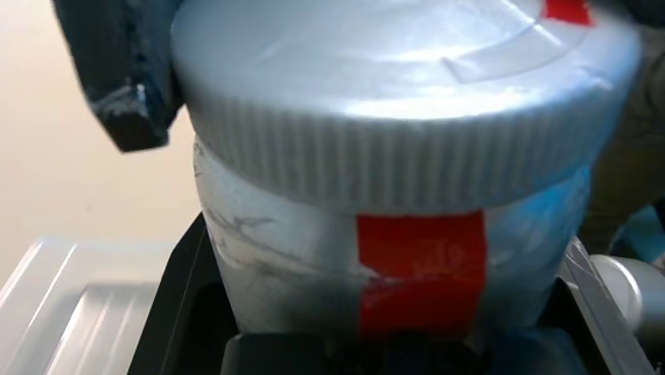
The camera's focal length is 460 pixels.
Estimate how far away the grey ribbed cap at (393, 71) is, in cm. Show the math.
Real span ~ 5.6 cm
Opposite edges: (175, 65), (630, 78)
Span in pixels = sqrt((630 - 175)**2 + (78 - 65)**2) = 455 px
Distance = focal length * real span / span in pixels = 460 * 5.6 / 455 = 5.7 cm
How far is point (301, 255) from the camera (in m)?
0.060
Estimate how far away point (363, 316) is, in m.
0.063
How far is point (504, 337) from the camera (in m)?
0.063
